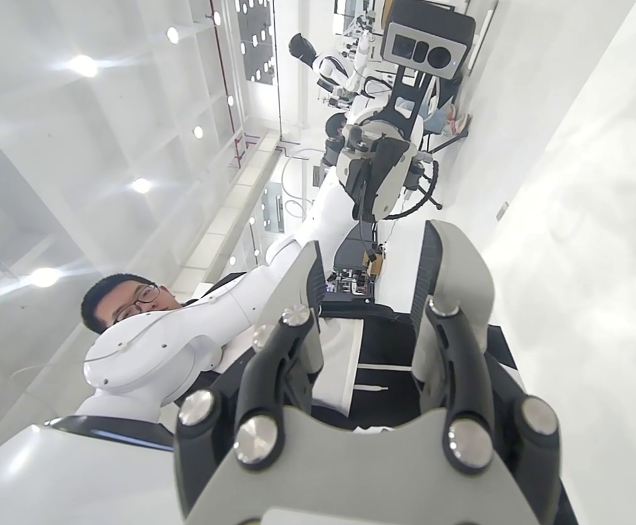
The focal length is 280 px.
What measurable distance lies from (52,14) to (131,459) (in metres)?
4.971

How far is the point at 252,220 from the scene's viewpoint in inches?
259.17

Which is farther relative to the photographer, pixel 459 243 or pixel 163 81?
pixel 163 81

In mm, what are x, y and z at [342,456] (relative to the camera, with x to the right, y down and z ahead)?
(6, 39, 59)

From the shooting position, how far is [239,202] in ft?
20.578

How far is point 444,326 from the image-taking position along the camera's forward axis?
7.7cm

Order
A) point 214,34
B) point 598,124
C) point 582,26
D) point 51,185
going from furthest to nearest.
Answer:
1. point 214,34
2. point 51,185
3. point 582,26
4. point 598,124

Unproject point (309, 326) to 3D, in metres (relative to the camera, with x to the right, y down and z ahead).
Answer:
(-0.002, 0.019, 0.089)

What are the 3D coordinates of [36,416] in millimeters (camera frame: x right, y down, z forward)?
(-3023, 1664, 3800)

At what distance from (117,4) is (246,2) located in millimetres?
2596

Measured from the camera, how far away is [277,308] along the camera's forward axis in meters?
0.100

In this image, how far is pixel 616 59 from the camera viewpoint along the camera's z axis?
0.812ft

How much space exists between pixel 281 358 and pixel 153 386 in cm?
46.2

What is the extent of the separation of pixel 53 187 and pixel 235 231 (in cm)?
268.9

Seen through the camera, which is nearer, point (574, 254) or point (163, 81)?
point (574, 254)

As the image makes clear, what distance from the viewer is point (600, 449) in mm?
247

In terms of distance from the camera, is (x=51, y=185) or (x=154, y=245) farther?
(x=154, y=245)

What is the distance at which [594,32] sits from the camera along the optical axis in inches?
35.49

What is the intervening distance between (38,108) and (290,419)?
489.8cm

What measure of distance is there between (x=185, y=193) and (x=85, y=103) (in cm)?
183.2

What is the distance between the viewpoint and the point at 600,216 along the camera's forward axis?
0.849ft

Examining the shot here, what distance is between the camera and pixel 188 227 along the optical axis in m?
5.717

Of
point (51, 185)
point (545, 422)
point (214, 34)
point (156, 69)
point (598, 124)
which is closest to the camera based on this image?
point (545, 422)
